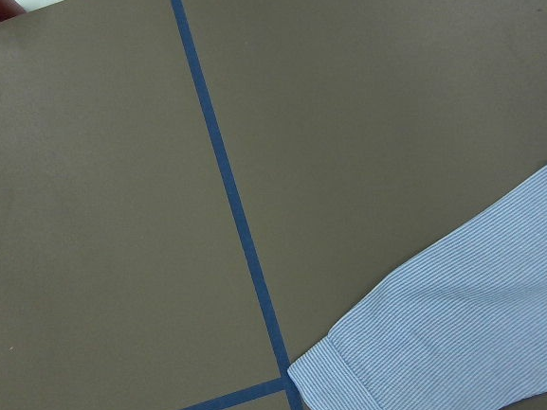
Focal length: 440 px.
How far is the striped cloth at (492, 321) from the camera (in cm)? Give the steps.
Real size ≈ 13.9 cm
Opposite edges: (436, 242), (542, 392)
Size in the image = √((542 - 436)² + (392 - 242)²) = 184 px
Distance from the camera = focal length · real size / size in the image = 440 · 13.9 / 184 = 33.2 cm
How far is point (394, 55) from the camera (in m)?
0.400
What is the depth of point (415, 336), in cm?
35.3
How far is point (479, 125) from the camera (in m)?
0.385
